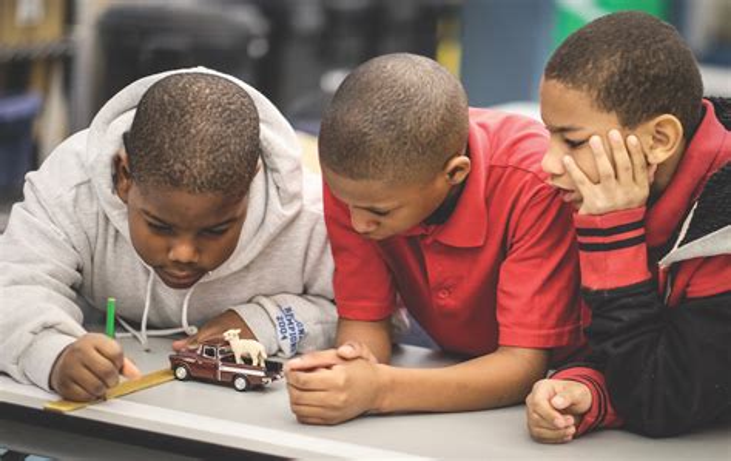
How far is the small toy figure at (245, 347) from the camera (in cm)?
229.0
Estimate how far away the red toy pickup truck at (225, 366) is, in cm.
228.8
